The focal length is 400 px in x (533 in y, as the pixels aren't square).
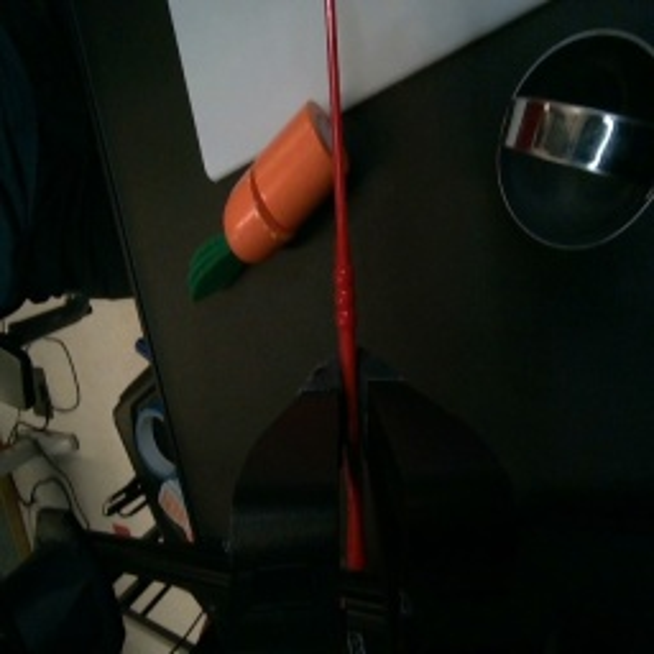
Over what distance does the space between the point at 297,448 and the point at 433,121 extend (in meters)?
0.152

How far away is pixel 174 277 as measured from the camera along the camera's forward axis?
29.9 cm

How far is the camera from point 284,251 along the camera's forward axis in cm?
24.7

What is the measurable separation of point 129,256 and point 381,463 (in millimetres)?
290

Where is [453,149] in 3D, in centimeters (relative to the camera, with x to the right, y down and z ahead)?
(5.9, -6.4, 18.9)

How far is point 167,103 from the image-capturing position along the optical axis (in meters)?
0.270

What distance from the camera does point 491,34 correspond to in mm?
173

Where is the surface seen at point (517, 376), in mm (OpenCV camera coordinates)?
(91, 18, 193)

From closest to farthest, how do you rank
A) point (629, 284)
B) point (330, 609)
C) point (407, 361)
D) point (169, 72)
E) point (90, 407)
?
point (330, 609) → point (629, 284) → point (407, 361) → point (169, 72) → point (90, 407)

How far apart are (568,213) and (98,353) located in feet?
5.195

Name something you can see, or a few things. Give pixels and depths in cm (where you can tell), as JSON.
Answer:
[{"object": "red knife", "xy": [346, 292], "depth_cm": 11.3}, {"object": "orange toy carrot", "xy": [277, 185], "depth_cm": 20.3}, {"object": "metal cutter", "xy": [583, 134]}]

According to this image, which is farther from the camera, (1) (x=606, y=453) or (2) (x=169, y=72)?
(2) (x=169, y=72)

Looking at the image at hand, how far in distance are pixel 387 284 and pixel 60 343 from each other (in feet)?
5.630

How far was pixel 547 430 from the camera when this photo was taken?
0.191m

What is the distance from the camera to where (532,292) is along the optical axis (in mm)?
184

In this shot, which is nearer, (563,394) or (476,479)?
(476,479)

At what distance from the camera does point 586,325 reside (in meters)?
0.176

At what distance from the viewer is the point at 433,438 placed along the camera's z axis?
0.281 ft
